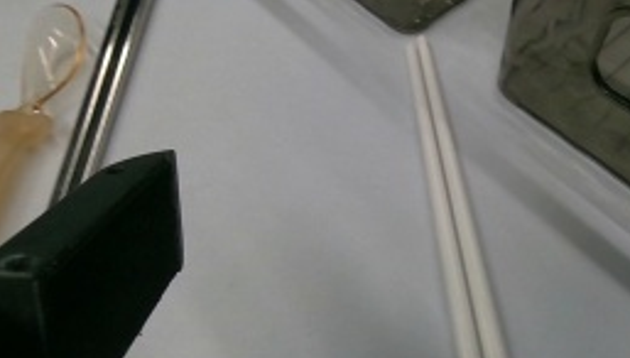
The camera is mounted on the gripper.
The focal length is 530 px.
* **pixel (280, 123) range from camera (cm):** 19.7
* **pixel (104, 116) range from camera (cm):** 20.8
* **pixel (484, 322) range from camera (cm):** 14.9
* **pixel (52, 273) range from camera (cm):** 6.3
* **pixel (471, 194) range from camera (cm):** 17.1
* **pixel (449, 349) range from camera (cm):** 14.8
